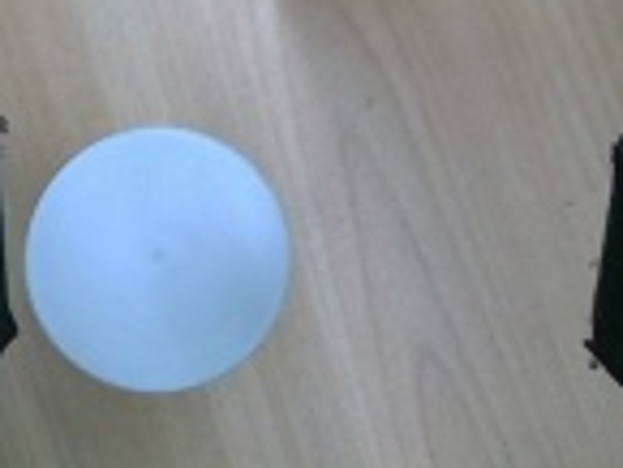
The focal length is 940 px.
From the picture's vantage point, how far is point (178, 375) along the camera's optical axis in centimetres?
14.1

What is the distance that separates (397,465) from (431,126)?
72 millimetres

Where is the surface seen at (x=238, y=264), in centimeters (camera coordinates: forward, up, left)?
(14.4, -0.4, 1.1)

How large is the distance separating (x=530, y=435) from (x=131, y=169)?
0.375ft

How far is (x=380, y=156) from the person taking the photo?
0.663 feet

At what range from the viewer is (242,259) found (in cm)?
14.4

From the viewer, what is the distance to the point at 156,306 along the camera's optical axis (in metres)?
0.141

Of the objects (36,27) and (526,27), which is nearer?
(36,27)

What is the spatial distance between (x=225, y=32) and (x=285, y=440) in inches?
3.40

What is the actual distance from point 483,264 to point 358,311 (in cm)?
2.9

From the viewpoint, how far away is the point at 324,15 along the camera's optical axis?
0.198 meters

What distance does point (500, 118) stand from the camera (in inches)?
8.15

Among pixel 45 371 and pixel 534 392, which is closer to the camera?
pixel 45 371

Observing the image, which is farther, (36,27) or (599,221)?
(599,221)

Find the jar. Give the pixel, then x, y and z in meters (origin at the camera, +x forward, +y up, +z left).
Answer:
(156,255), at (0.141, -0.003, 0.024)

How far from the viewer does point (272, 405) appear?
20.0 centimetres

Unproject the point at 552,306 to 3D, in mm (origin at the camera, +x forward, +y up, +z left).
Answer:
(211, -15, -51)

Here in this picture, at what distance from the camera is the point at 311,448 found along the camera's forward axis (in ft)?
0.661
